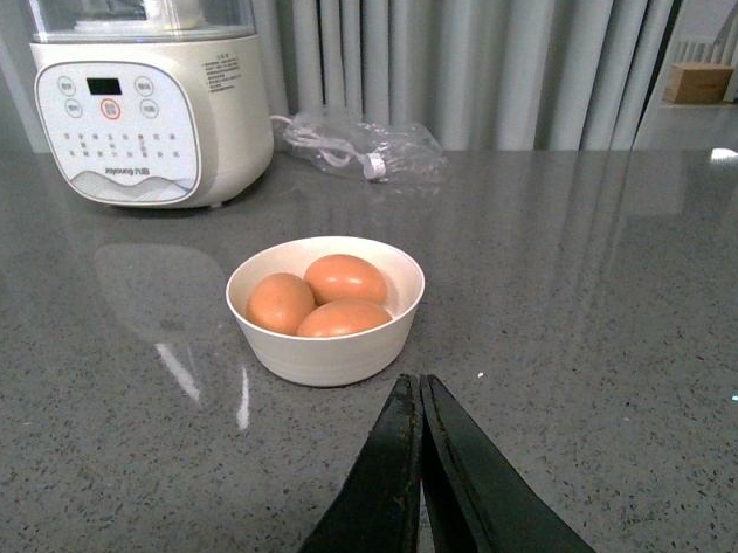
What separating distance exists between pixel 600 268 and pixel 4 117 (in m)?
0.83

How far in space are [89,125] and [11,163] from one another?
14.69 inches

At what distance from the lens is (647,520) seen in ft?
0.64

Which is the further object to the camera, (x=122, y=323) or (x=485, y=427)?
(x=122, y=323)

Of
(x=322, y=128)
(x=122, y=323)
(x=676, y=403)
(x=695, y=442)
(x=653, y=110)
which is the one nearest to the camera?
(x=695, y=442)

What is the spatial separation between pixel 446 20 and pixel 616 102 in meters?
0.28

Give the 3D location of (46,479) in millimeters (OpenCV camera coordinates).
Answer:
(-152, 96, 215)

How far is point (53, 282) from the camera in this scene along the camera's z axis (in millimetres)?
378

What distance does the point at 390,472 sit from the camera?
0.07m

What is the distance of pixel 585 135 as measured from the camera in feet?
2.34

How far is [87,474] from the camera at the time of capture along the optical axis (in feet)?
0.71

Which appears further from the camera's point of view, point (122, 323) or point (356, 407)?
point (122, 323)

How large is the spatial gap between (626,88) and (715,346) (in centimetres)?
51.5

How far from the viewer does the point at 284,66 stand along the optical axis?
0.67 metres

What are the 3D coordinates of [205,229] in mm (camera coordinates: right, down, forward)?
(-163, -46, 462)

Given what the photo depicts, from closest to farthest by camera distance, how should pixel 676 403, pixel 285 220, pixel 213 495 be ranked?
pixel 213 495
pixel 676 403
pixel 285 220

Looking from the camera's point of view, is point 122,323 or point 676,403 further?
point 122,323

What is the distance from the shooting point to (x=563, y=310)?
33.2 centimetres

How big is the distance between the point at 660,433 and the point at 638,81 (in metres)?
0.60

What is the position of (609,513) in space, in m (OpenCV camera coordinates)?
(0.103, 0.102, 0.197)

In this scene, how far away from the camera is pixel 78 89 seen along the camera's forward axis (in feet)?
1.33

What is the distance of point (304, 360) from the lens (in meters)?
0.24

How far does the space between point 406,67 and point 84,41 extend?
1.312 ft
